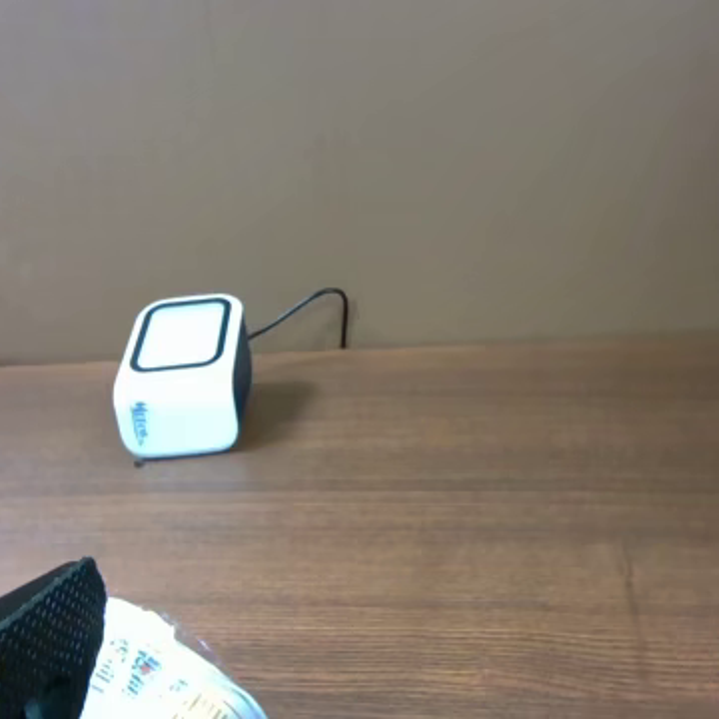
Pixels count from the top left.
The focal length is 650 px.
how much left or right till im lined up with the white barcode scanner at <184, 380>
171 mm left
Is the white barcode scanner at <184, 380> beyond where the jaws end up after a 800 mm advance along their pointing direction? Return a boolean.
False
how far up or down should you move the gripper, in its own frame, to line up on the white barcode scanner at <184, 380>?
140 mm down
